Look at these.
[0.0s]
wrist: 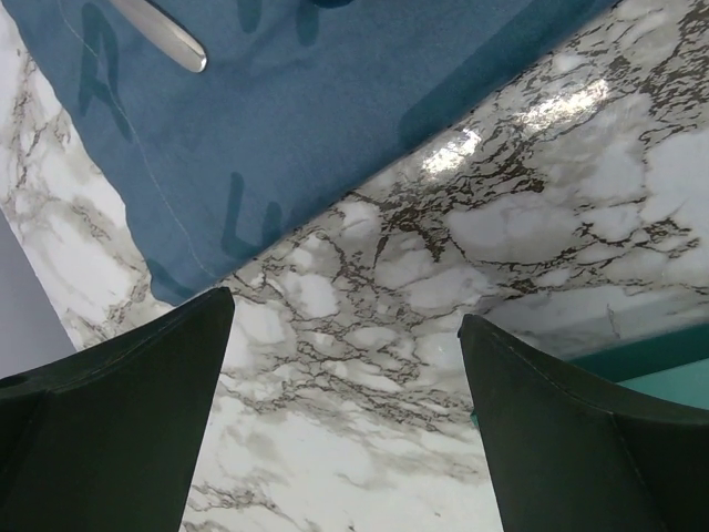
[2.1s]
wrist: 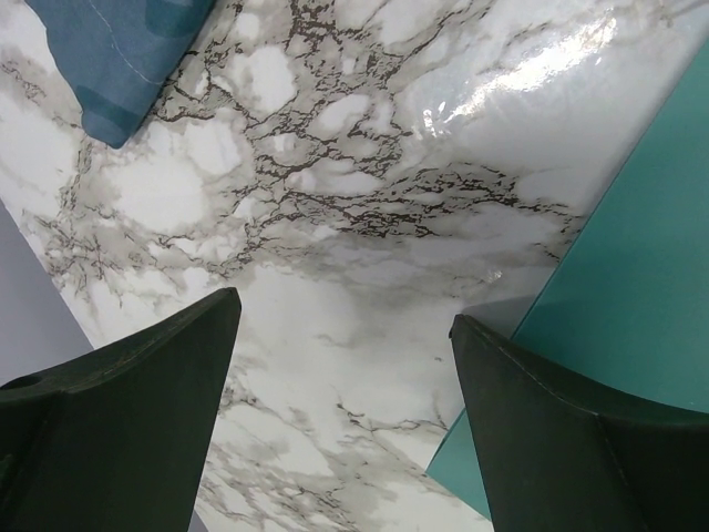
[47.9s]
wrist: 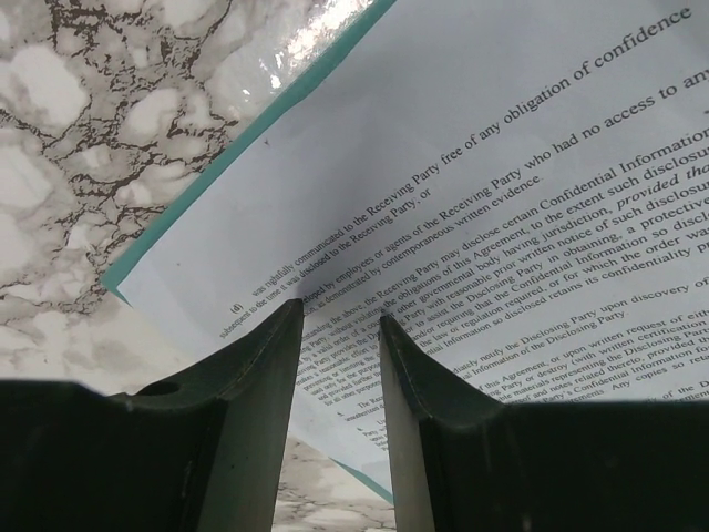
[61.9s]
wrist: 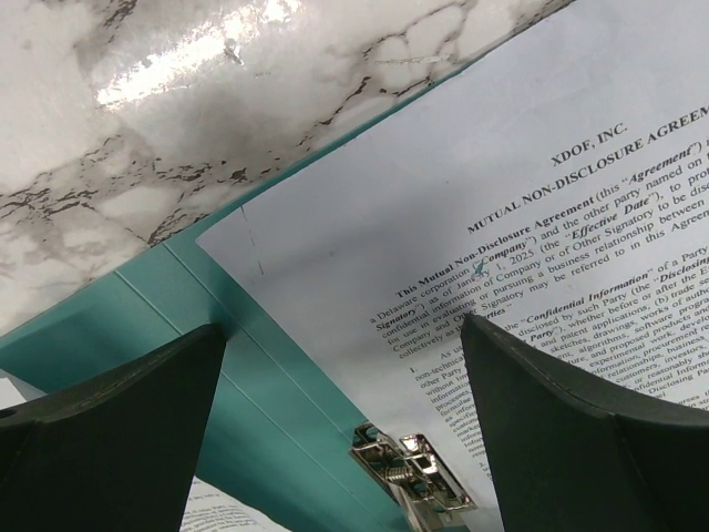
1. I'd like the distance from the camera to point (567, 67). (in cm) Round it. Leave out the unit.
11
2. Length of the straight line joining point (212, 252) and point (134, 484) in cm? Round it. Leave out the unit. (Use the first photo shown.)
12
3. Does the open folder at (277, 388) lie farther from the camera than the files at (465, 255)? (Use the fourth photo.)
Yes
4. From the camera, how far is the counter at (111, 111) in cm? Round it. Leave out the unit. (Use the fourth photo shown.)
11
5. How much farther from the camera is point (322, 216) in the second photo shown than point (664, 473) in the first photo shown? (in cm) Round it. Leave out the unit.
11
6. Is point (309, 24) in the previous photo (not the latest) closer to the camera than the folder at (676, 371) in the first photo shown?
Yes
